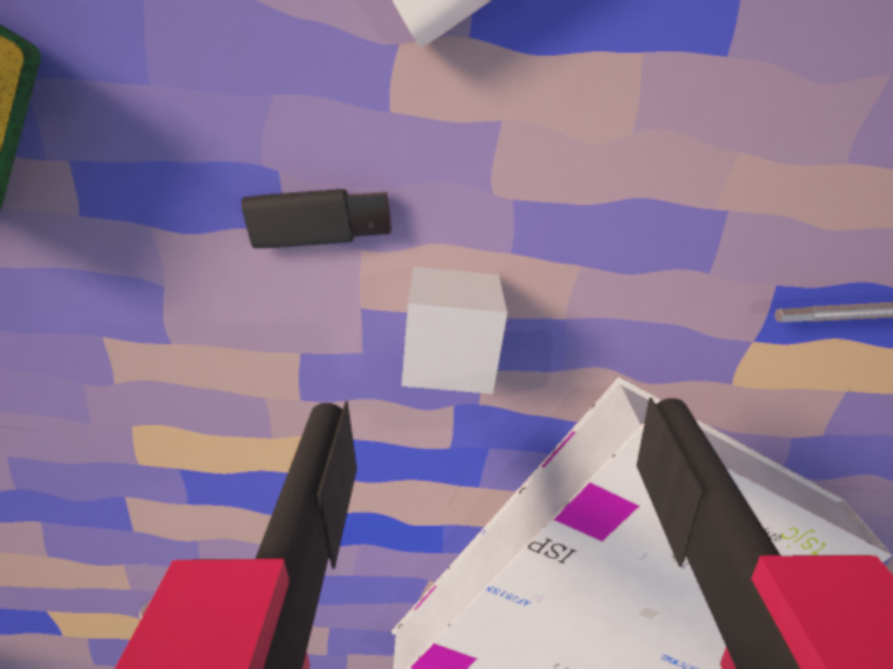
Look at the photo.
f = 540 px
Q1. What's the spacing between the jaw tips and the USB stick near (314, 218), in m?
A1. 0.082 m

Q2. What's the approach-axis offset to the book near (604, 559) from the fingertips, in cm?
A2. 1.9 cm

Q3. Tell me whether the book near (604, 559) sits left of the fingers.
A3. No

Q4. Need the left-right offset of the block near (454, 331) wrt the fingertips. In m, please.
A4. 0.012 m left

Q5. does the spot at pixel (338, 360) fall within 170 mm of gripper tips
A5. Yes

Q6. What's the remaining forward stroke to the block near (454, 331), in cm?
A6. 1.9 cm

